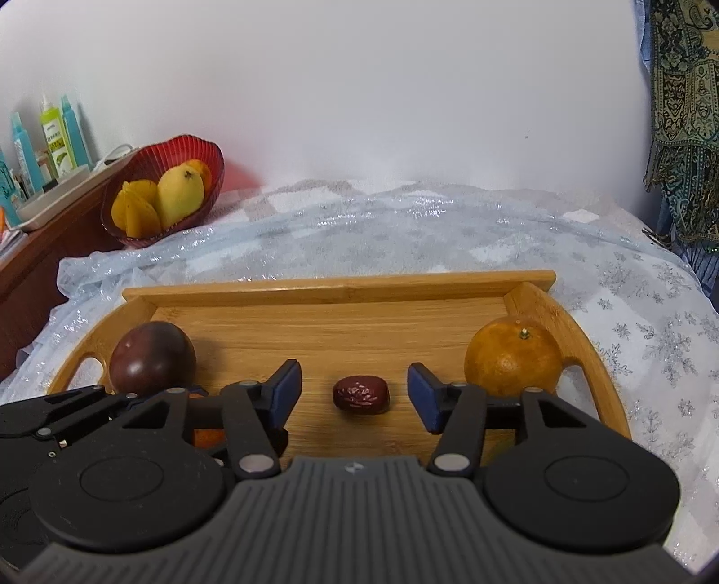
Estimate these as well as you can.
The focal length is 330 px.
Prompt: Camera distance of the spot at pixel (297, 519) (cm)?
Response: 4.1 centimetres

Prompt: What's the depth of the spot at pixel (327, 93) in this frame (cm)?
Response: 45.6 centimetres

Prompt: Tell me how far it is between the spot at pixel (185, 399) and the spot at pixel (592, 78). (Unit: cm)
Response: 59.9 centimetres

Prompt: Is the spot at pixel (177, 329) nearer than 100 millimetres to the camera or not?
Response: no

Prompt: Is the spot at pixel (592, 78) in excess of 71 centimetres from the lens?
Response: no

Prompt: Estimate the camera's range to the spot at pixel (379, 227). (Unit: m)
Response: 0.362 metres

